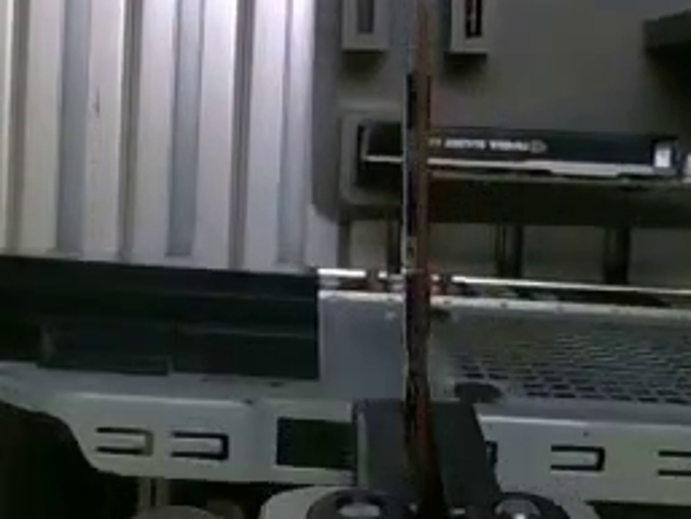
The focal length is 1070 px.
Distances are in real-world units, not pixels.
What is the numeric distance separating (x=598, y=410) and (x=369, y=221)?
167 millimetres

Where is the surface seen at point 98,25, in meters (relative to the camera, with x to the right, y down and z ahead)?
(-0.087, -0.083, 0.368)

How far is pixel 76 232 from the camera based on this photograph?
0.378 meters

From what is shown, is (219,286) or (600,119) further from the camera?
(600,119)

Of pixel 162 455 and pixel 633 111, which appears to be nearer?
pixel 162 455

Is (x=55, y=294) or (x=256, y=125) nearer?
(x=55, y=294)

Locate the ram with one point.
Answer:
(418, 219)

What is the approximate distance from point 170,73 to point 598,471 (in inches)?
8.59

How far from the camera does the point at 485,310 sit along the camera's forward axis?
32.7cm

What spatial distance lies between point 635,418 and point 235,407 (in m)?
0.082

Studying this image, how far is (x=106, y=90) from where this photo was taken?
371 millimetres

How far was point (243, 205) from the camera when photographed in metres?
0.379

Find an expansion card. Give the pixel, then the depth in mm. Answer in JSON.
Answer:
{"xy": [606, 157], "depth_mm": 302}

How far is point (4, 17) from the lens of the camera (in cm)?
36.7

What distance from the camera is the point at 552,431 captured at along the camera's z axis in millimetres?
217

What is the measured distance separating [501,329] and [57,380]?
0.430 ft

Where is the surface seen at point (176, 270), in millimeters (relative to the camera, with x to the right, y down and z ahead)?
(-39, 2, 247)

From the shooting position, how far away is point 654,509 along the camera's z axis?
22.4 cm

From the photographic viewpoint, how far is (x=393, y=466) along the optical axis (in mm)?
145
